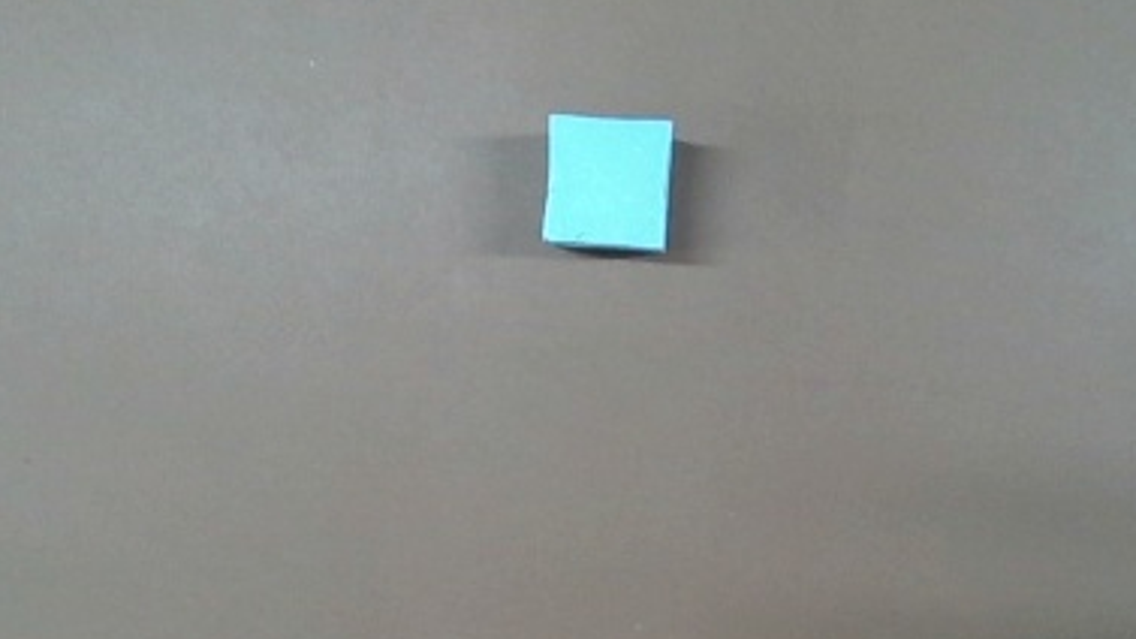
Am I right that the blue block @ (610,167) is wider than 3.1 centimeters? yes
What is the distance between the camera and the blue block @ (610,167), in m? 0.550
